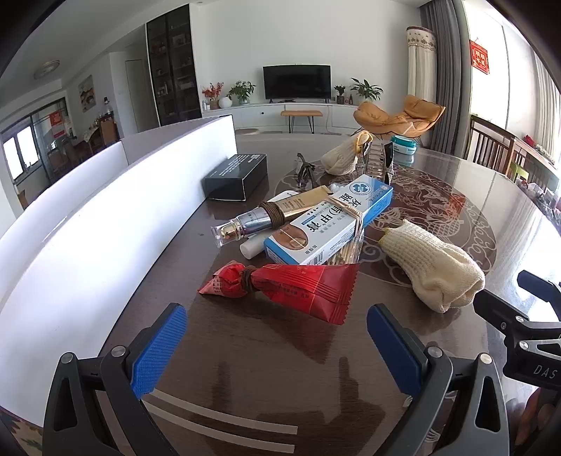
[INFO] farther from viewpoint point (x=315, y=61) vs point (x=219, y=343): point (x=315, y=61)
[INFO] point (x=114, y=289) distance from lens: 15 cm
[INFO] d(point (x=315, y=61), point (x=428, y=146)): 185 cm
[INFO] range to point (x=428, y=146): 208 cm
